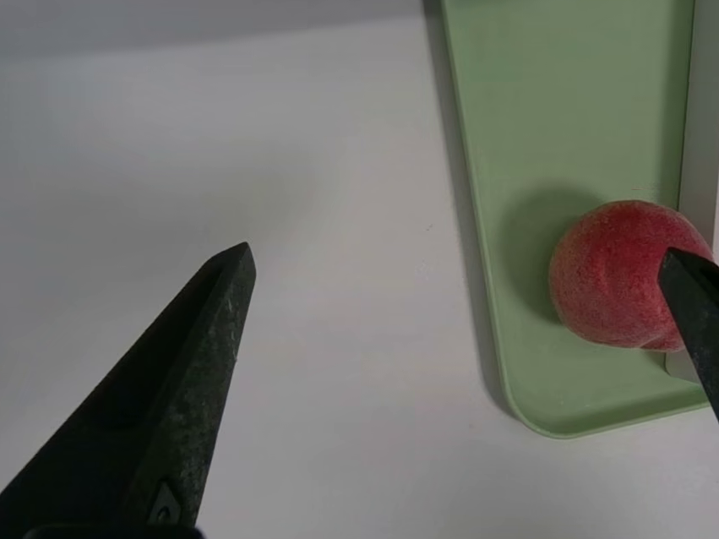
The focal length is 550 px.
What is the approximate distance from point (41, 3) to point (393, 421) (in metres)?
0.258

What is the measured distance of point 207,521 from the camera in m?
0.271

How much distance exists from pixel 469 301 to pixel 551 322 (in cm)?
4.5

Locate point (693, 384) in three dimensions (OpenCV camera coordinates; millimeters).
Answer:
(185, 64, 282)

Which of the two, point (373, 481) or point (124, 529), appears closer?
point (124, 529)

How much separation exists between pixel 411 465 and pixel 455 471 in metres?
0.024

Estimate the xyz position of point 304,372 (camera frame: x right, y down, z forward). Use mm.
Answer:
(-26, 51, 273)

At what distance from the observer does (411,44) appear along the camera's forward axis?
0.275m

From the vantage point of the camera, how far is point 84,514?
6.5 centimetres

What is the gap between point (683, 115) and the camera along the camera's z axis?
11.06 inches

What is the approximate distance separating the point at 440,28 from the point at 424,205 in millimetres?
91

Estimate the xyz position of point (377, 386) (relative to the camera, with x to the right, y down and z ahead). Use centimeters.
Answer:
(1.0, 5.9, 27.5)

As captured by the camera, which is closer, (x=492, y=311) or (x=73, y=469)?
(x=73, y=469)

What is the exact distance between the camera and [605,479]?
0.281 m

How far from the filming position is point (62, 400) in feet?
0.879

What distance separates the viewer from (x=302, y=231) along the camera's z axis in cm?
27.3

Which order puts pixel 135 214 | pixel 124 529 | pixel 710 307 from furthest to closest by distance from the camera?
pixel 135 214
pixel 710 307
pixel 124 529

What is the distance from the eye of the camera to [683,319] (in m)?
0.109

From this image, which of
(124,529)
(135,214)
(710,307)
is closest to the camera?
(124,529)

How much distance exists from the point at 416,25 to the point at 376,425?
7.99 inches

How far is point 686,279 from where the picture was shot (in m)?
0.107

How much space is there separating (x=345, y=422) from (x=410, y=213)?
110 millimetres

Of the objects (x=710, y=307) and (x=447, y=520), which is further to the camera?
(x=447, y=520)
